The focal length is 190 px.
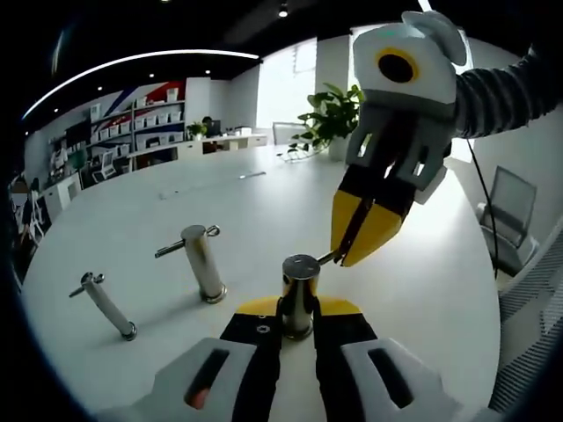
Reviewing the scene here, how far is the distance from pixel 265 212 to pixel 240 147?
3.141 m

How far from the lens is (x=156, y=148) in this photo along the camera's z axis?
90.36 inches

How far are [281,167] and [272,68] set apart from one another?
12.752ft

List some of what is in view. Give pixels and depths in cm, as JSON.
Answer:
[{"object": "small screw", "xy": [262, 330], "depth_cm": 7.0}]

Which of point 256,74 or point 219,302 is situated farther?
point 256,74

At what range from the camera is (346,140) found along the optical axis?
2.264 ft

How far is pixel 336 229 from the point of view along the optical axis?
126 millimetres

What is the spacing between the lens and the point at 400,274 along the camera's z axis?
171 mm

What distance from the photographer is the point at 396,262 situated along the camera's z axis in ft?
0.621

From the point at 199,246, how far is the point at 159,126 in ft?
16.313

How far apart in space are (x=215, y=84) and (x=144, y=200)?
17.795ft

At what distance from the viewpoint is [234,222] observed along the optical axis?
0.850 ft

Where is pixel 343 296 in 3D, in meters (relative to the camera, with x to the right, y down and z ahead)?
(0.044, 0.072, 0.150)

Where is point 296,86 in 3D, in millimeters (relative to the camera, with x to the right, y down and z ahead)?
(50, -2334, 2812)

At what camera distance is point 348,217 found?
12.1 centimetres

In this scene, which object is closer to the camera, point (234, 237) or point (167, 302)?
point (167, 302)

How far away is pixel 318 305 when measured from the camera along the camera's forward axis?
96mm

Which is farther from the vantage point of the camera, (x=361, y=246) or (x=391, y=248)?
(x=391, y=248)
